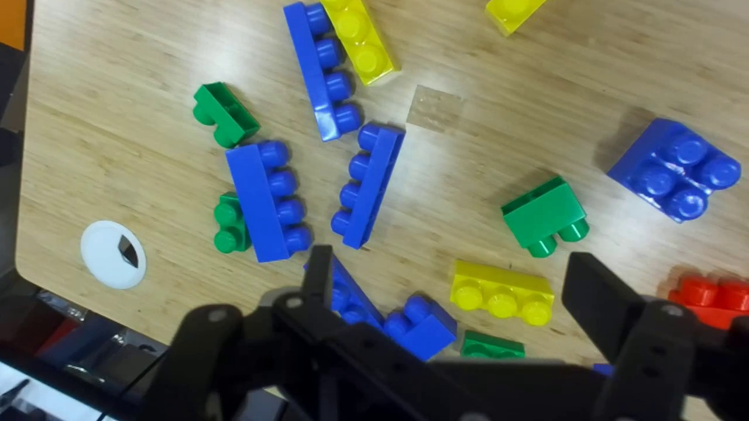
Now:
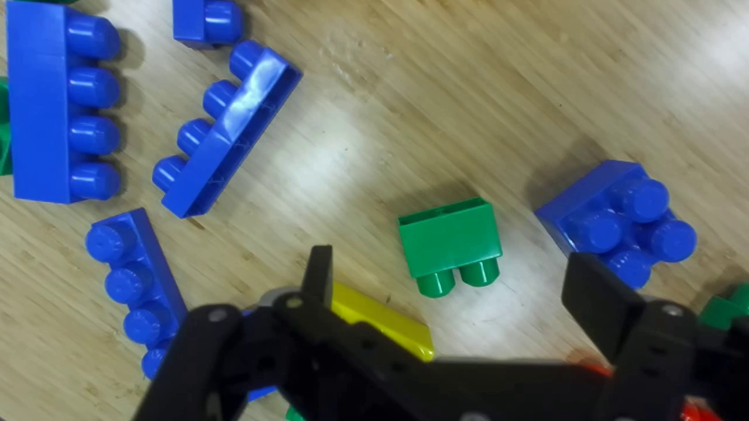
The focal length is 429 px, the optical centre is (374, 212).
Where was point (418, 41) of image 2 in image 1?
[479, 82]
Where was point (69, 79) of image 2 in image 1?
[270, 184]
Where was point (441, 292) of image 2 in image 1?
[548, 252]
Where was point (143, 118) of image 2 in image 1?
[313, 191]
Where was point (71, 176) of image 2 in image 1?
[286, 241]
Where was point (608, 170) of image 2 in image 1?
[657, 130]
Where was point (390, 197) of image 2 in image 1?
[490, 194]
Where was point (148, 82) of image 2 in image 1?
[310, 168]
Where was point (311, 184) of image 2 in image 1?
[432, 201]
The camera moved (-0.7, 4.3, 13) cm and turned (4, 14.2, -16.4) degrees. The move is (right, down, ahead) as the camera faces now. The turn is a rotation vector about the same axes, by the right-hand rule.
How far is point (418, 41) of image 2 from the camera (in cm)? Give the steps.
Match in image 1: (479, 82)
Lens distortion: small
With the camera's turn undone = (479, 82) rotated by (-4, -14.2, 16.4) degrees = (398, 136)
Disparity in y = 136 - 41 = 95 px
Pixels from centre = 136 - 212 = -76 px
Depth = (focal length · move down - pixels from centre · move ahead) / disparity = (429 · 4.3 - (-76) · 13) / 95 = (1844.7 - (-988)) / 95 = 2832.7 / 95 = 29.8 cm
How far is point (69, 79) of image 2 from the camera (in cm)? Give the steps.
Match in image 1: (270, 184)
Lens distortion: small
With the camera's turn undone = (270, 184) rotated by (-4, -14.2, 16.4) degrees = (159, 166)
Disparity in x = 159 - 69 = 90 px
Pixels from centre = 159 - 374 = -215 px
Depth = (focal length · move right - pixels from centre · move ahead) / disparity = (429 · (-0.7) - (-215) · 13) / 90 = (-300.3 - (-2795)) / 90 = 2494.7 / 90 = 27.7 cm
